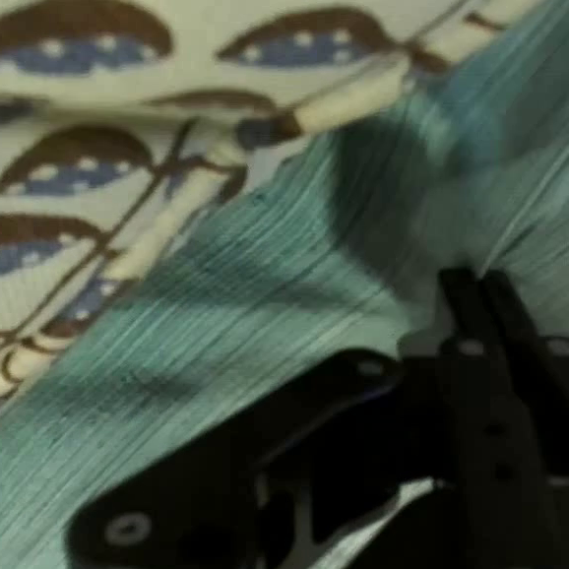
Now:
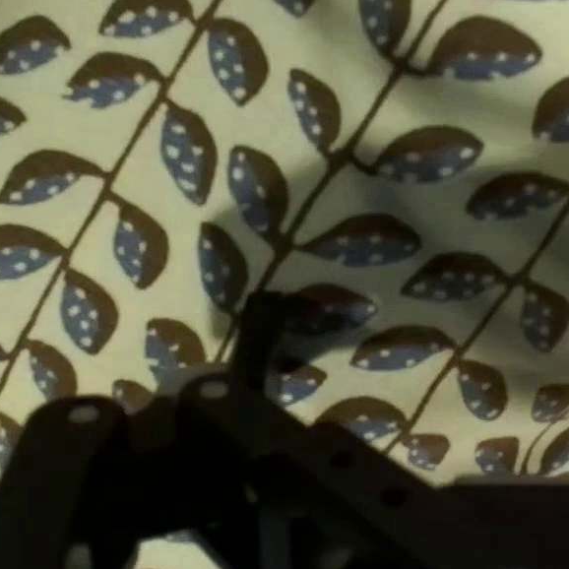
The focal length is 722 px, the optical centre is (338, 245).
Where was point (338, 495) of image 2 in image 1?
on the gripper
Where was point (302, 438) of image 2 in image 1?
on the gripper
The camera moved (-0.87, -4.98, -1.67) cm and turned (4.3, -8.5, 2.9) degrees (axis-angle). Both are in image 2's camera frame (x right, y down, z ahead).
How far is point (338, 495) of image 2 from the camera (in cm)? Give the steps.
In image 1: it moves with the camera, so can't triangulate
Depth ≈ 8.5 cm
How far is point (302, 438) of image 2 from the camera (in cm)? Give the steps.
In image 1: it moves with the camera, so can't triangulate
Depth ≈ 9.5 cm
